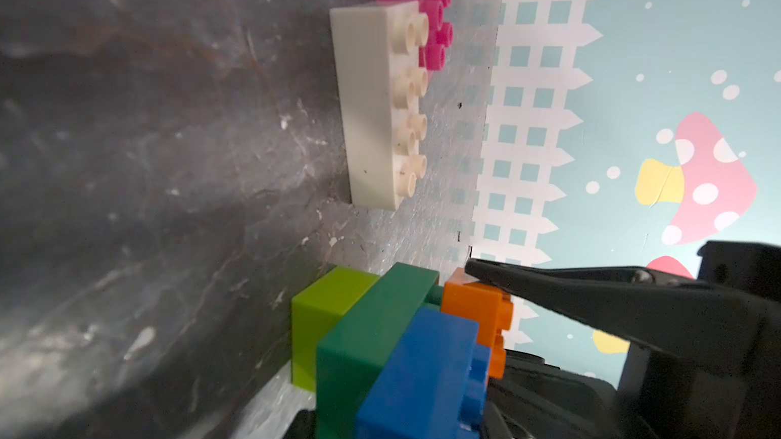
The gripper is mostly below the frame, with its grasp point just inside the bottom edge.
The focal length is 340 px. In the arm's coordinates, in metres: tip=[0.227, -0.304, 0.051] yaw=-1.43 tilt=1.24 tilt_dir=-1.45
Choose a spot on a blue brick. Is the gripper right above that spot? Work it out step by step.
Blue brick: pixel (420, 415)
Spot straight below the gripper: (347, 416)
Offset right in the picture ≈ -0.006 m, ignoring height (the point only appears right of the landing spot because of the viewpoint)
Offset up in the picture ≈ 0.019 m
Picture right, in the arm's axes = (cos(yaw), sin(yaw)) = (cos(-1.43), sin(-1.43)) = (0.140, -0.990)
Picture up, in the arm's axes = (-sin(yaw), cos(yaw)) = (0.990, 0.140)
Move = offset right × picture right + offset up × picture up = -0.006 × (0.140, -0.990) + 0.019 × (0.990, 0.140) = (0.018, 0.009) m
Target = tip + move = (0.227, -0.304) + (0.018, 0.009) = (0.245, -0.295) m
Length of the move = √(0.018² + 0.009²) = 0.02012 m
Lined up (within 0.02 m)? 0.02012 ≥ 0.02, so no
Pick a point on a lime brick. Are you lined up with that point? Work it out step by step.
Lime brick: pixel (322, 303)
Spot straight below the gripper: (347, 416)
Offset right in the picture ≈ 0.018 m, ignoring height (the point only appears left of the landing spot because of the viewpoint)
Offset up in the picture ≈ 0.022 m
Picture right, in the arm's axes = (cos(yaw), sin(yaw)) = (cos(-1.43), sin(-1.43)) = (0.140, -0.990)
Picture up, in the arm's axes = (-sin(yaw), cos(yaw)) = (0.990, 0.140)
Move = offset right × picture right + offset up × picture up = 0.018 × (0.140, -0.990) + 0.022 × (0.990, 0.140) = (0.024, -0.015) m
Target = tip + move = (0.227, -0.304) + (0.024, -0.015) = (0.251, -0.319) m
Length of the move = √(0.024² + (-0.015)²) = 0.028 m
Lined up (within 0.02 m)? 0.028 ≥ 0.02, so no
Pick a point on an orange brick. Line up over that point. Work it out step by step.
Orange brick: pixel (473, 301)
Spot straight below the gripper: (347, 416)
Offset right in the picture ≈ 0.053 m
Offset up in the picture ≈ 0.008 m
Picture right, in the arm's axes = (cos(yaw), sin(yaw)) = (cos(-1.43), sin(-1.43)) = (0.140, -0.990)
Picture up, in the arm's axes = (-sin(yaw), cos(yaw)) = (0.990, 0.140)
Move = offset right × picture right + offset up × picture up = 0.053 × (0.140, -0.990) + 0.008 × (0.990, 0.140) = (0.015, -0.051) m
Target = tip + move = (0.227, -0.304) + (0.015, -0.051) = (0.242, -0.355) m
Length of the move = √(0.015² + (-0.051)²) = 0.053 m
Lined up to begin with (within 0.02 m)? 0.053 ≥ 0.02, so no
